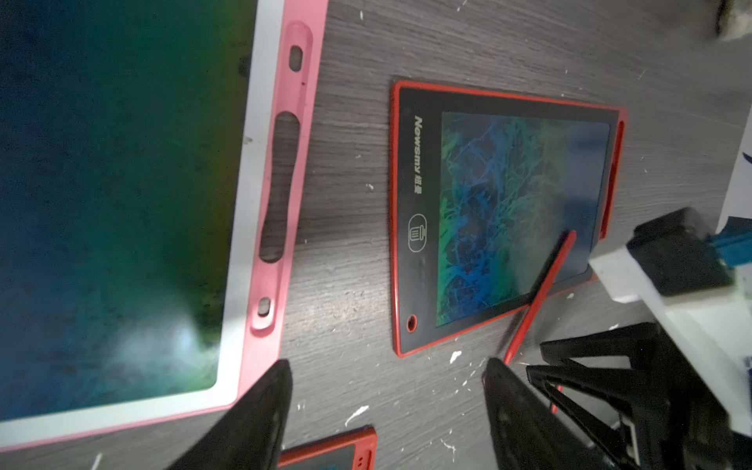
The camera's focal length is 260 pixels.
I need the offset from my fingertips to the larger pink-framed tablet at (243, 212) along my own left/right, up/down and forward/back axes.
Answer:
Left 5.4 cm, up 4.6 cm and forward 3.4 cm
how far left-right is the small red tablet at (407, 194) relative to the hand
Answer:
Right 1.5 cm
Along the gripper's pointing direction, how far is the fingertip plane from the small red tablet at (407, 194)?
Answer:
6.8 cm
